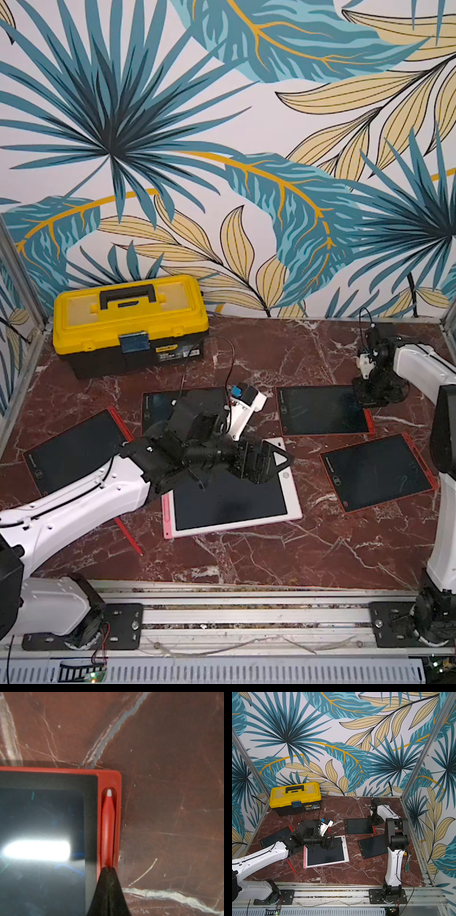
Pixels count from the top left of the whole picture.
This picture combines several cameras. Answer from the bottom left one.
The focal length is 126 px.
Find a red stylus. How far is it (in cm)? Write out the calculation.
Position in the image: (107, 827)
Opposite edges: (106, 865), (109, 789)
Apparent span = sqrt((109 - 106)**2 + (865 - 789)**2) = 76 px
True span ~ 5.2 cm
Depth = focal length * true span / apparent span = 126 * 5.2 / 76 = 8.6 cm
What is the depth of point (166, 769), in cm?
8.4
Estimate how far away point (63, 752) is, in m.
0.08
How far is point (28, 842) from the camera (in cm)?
9.0
